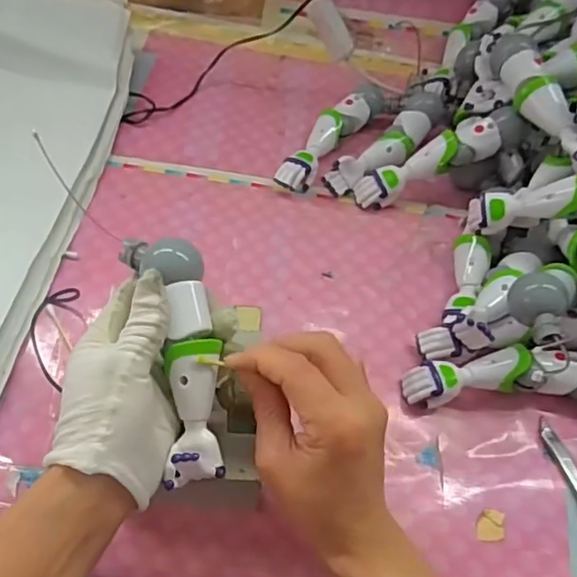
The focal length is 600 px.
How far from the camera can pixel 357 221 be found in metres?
0.54

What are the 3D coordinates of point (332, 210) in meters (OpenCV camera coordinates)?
(0.037, -0.067, 0.545)

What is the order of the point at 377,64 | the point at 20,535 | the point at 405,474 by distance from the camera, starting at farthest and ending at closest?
the point at 377,64
the point at 405,474
the point at 20,535

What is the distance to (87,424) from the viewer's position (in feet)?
0.92

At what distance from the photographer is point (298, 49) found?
0.69 meters

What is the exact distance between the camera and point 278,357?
12.08 inches

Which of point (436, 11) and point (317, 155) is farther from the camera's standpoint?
point (436, 11)

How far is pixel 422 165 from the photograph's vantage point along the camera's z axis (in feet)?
1.76

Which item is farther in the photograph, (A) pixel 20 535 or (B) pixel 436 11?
(B) pixel 436 11

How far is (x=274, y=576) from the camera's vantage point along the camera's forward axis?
354 mm

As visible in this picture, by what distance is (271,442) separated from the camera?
1.029 ft

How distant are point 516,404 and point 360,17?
466 millimetres

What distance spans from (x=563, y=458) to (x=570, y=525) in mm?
45

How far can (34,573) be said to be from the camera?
0.26 m

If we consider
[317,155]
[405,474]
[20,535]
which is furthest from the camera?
[317,155]

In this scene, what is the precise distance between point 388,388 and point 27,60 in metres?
0.47

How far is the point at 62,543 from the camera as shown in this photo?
26.7 cm

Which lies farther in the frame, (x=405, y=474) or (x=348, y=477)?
(x=405, y=474)

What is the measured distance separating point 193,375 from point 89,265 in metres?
0.20

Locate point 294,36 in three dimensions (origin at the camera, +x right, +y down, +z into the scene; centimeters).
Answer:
(0.4, -27.0, 68.6)

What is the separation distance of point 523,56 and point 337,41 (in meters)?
0.16

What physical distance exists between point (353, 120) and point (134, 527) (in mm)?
413

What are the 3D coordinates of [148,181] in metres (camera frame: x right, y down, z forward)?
(-0.128, -0.096, 0.545)
